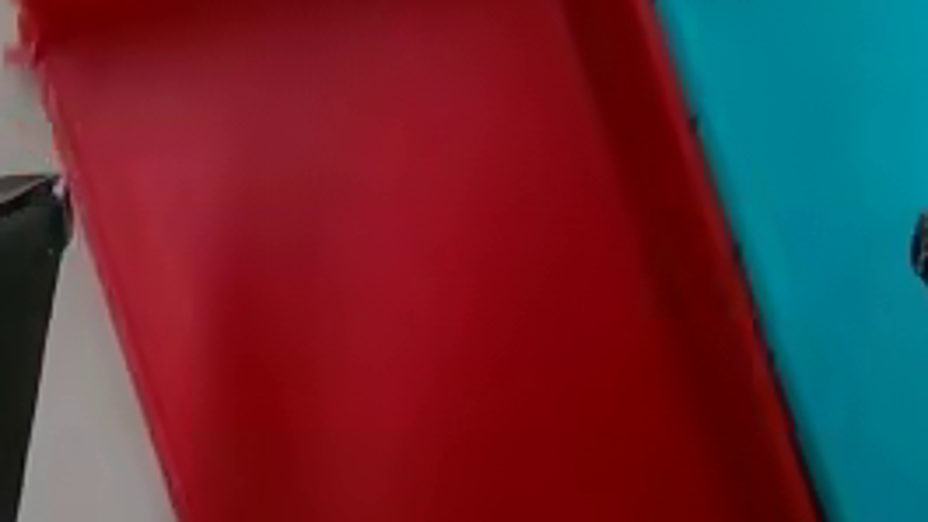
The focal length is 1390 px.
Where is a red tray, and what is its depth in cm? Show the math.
Pixel: (397, 204)
Opposite edges: (177, 505), (752, 315)
Size in the image = sqrt((752 - 177)**2 + (505 - 315)**2) = 606 px
Actual size ~ 7.5 cm
Depth = focal length * actual size / size in the image = 1390 * 7.5 / 606 = 17.2 cm
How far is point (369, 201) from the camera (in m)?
0.175
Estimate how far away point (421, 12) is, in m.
0.177
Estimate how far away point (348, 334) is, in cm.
17.3
